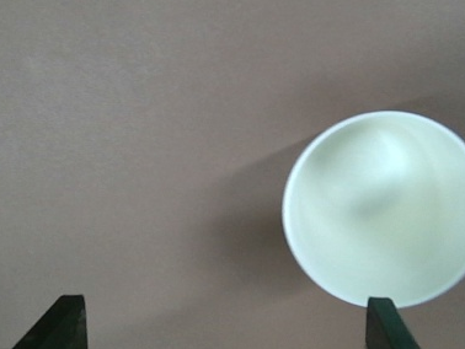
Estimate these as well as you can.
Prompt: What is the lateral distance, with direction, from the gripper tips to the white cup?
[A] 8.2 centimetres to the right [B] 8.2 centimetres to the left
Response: [A]

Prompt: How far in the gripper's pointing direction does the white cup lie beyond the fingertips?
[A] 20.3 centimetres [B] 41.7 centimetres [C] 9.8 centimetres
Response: [C]

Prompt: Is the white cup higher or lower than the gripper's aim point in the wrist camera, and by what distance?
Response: 2.0 centimetres up

